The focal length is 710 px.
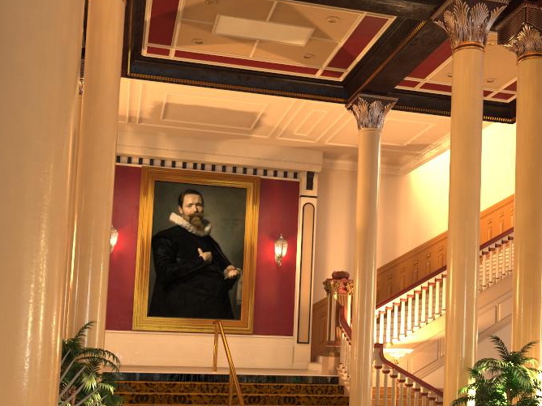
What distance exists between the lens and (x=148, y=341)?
47.7 ft

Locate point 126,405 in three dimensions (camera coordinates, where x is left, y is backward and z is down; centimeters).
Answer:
(200, -976, 285)

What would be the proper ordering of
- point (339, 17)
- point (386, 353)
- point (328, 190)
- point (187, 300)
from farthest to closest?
point (328, 190)
point (187, 300)
point (386, 353)
point (339, 17)

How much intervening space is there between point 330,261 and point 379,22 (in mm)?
7420

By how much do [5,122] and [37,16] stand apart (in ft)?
0.69

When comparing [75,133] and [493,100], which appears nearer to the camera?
[75,133]

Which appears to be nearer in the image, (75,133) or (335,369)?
(75,133)

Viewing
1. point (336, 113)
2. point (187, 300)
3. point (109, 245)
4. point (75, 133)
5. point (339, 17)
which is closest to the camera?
point (75, 133)

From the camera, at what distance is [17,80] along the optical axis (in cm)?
131

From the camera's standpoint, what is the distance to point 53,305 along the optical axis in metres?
1.33

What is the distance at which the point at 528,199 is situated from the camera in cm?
789

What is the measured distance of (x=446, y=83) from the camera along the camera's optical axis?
11.4m

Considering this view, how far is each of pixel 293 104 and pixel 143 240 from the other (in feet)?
14.5

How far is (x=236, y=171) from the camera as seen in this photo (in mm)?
15695

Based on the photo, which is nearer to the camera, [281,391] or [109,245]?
[109,245]

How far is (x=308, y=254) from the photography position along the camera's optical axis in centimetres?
1552

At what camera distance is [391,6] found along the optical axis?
8.44 meters

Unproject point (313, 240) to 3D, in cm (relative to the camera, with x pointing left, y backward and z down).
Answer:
(-96, -1562, 83)

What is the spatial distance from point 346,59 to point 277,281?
6.10m

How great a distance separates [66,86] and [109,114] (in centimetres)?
580

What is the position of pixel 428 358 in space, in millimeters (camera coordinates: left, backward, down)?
(-2793, -12026, 2715)

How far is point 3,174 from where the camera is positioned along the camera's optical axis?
49.9 inches

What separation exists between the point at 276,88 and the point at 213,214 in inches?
183
